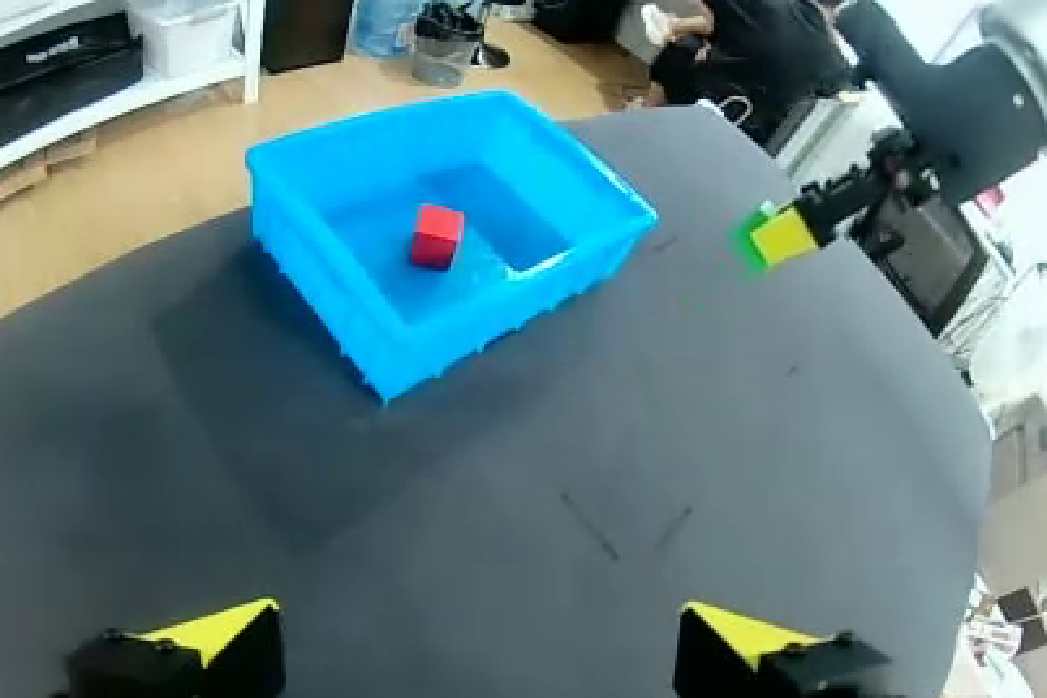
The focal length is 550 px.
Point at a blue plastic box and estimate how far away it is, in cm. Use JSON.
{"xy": [376, 334], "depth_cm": 26.4}
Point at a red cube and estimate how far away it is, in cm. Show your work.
Location: (441, 238)
Opposite edges: (430, 270), (443, 206)
Apparent size = sqrt((443 - 430)^2 + (270 - 206)^2) = 65 px
True size ≈ 4.3 cm
Distance from the camera = focal length * true size / apparent size = 550 * 4.3 / 65 = 36.4 cm
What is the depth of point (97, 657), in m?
0.065
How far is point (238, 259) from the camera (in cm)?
32.6
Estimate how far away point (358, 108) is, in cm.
160.9
